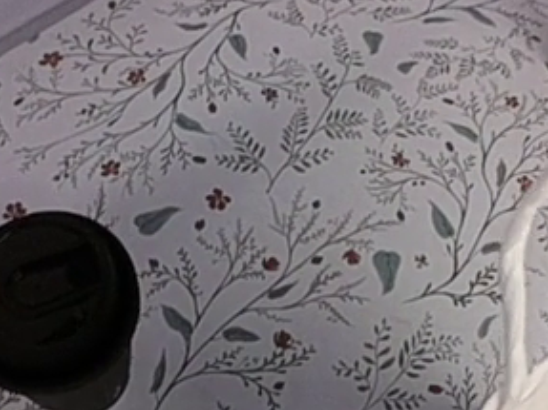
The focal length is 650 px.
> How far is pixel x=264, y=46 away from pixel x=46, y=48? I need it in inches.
7in.
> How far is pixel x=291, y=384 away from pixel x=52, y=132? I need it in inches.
10in.
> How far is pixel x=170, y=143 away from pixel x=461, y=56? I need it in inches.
11in.
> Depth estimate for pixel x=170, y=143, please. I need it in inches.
19in.
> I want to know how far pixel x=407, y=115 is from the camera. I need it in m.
0.52m.
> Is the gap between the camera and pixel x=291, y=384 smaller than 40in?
Yes.
